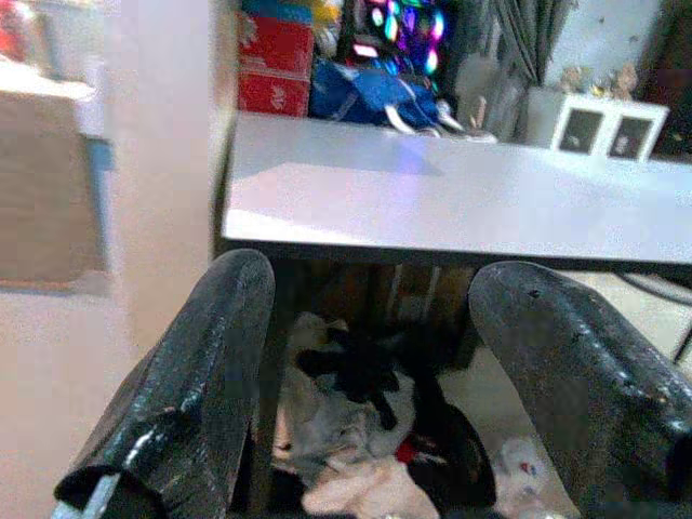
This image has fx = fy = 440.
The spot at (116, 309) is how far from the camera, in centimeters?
Looks like 48.7 centimeters.
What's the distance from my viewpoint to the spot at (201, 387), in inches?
It's roughly 2.4 inches from the lens.
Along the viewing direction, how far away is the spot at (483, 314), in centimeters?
Estimated at 10.2 centimeters.
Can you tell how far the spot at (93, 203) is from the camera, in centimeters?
About 43.0 centimeters.
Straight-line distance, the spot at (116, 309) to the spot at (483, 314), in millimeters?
That's roughly 483 millimeters.
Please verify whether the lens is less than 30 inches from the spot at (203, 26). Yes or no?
Yes
